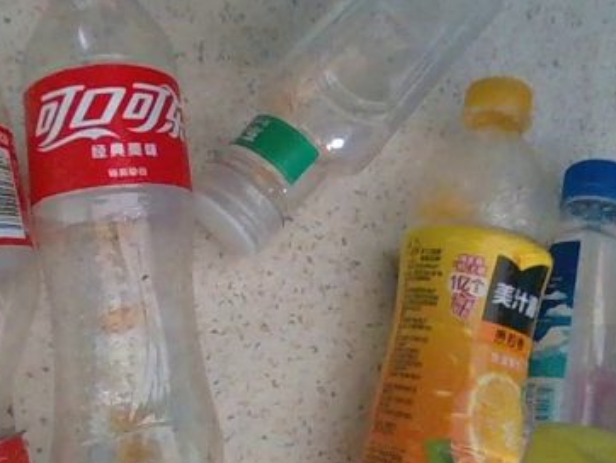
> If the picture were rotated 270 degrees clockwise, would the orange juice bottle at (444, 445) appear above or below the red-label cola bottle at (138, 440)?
Above
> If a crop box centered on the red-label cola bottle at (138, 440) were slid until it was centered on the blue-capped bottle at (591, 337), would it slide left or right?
Right
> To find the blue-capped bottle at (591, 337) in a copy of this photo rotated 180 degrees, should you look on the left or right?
Left
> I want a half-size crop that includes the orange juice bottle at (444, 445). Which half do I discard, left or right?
Left
